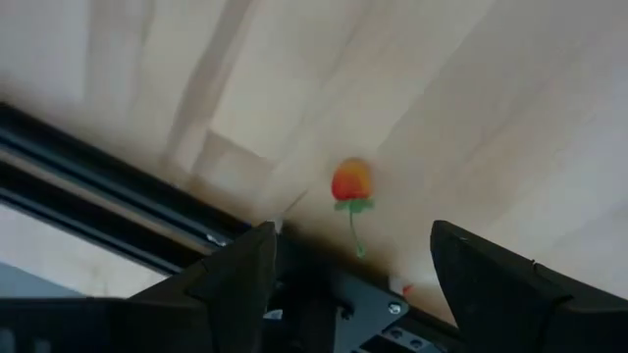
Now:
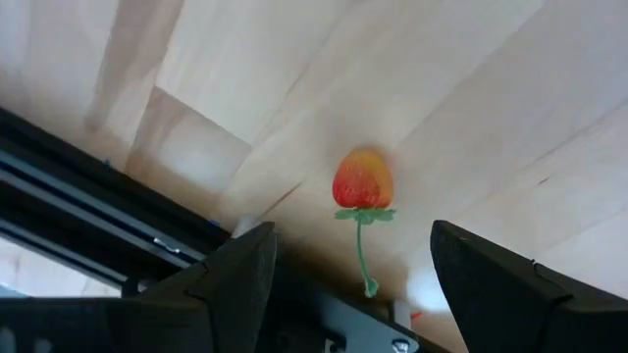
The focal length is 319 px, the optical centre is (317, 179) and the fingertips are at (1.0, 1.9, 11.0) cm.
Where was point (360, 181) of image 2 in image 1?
[349, 182]
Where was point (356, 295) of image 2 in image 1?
[359, 274]
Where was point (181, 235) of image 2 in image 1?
[226, 233]
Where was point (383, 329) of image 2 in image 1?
[381, 295]
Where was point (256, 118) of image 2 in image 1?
[276, 145]
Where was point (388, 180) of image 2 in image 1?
[368, 179]
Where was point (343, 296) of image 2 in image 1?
[349, 272]
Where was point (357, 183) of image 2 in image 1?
[347, 183]
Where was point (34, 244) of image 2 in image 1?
[116, 247]
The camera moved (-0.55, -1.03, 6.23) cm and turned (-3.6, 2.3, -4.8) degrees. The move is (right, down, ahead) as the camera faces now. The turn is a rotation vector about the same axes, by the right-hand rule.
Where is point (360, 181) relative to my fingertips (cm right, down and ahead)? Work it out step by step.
In image 1: (349, 182)
Lens distortion: small
Corrected for the turn = (349, 182) rotated by (3.6, -2.3, 4.8) degrees = (337, 164)
Parallax in x = 337 - 360 = -23 px
Pixels from centre = 337 - 317 = 20 px
Depth = (focal length * move right - pixels from centre * move ahead) / parallax = (319 * (-0.55) - 20 * 6.23) / (-23) = (-175.45 - 124.6) / (-23) = -300.05 / (-23) = 13.0 cm
Right of the camera = (x - centre x) * depth / focal length = (360 - 317) * 13.0 / 319 = 1.8 cm
Down from the camera = (y - centre y) * depth / focal length = (181 - 179) * 13.0 / 319 = 0.1 cm
Offset = (right, down, depth) - fingertips = (1.8, 0.1, 13.0) - (1.0, 1.9, 11.0) = (0.8, -1.8, 2.0) cm
Would closing now pinch that exact spot? no
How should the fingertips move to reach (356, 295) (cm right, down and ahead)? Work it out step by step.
In image 1: (359, 274)
Lens distortion: small
Corrected for the turn = (359, 274) rotated by (3.6, -2.3, 4.8) degrees = (338, 255)
Parallax in y = 255 - 295 = -40 px
Pixels from centre = 255 - 179 = 76 px
Depth = (focal length * move down - pixels from centre * move ahead) / parallax = (319 * (-1.03) - 76 * 6.23) / (-40) = (-328.57 - 473.48) / (-40) = -802.05 / (-40) = 20.1 cm
Right of the camera = (x - centre x) * depth / focal length = (356 - 317) * 20.1 / 319 = 2.5 cm
Down from the camera = (y - centre y) * depth / focal length = (295 - 179) * 20.1 / 319 = 7.3 cm
Offset = (right, down, depth) - fingertips = (2.5, 7.3, 20.1) - (1.0, 1.9, 11.0) = (1.5, 5.4, 9.1) cm
Would closing now pinch that exact spot? no
